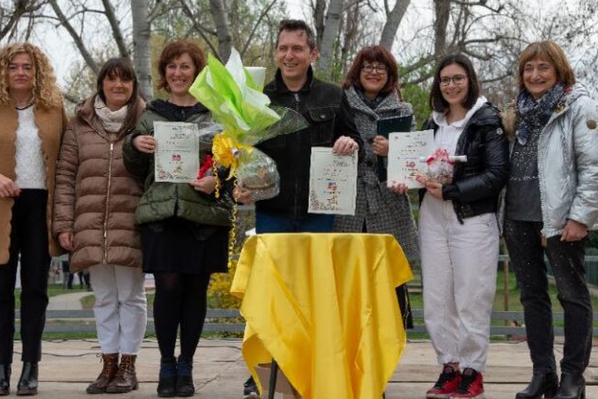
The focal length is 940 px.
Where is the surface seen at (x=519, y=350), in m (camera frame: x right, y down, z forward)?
(1.70, 1.17, 7.30)

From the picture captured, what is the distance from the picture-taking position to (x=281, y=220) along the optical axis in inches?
191

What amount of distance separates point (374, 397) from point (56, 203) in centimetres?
240

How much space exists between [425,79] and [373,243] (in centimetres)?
1466

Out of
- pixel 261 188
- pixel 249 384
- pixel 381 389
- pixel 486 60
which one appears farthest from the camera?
pixel 486 60

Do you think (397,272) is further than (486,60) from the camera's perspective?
No

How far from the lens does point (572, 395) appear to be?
4809mm

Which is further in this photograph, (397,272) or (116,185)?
(116,185)

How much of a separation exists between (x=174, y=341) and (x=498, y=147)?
6.70 feet

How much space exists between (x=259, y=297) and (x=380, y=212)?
1512 mm

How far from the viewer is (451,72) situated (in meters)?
5.02

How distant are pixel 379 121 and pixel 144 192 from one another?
134cm

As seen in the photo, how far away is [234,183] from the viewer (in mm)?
5054

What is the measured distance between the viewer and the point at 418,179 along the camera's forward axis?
4.83 metres

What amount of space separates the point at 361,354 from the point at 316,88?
1.75 meters

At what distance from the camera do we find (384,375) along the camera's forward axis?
3.69 metres

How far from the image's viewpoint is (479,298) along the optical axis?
492cm

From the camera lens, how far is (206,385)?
5.59 metres

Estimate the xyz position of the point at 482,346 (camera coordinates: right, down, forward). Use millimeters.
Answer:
(956, 769, 4933)

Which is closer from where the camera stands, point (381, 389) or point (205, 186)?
point (381, 389)

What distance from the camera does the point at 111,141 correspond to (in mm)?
5260

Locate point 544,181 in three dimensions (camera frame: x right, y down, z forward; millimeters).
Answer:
(1244, -92, 4786)

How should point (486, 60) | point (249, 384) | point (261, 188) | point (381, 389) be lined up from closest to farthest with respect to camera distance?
1. point (381, 389)
2. point (261, 188)
3. point (249, 384)
4. point (486, 60)
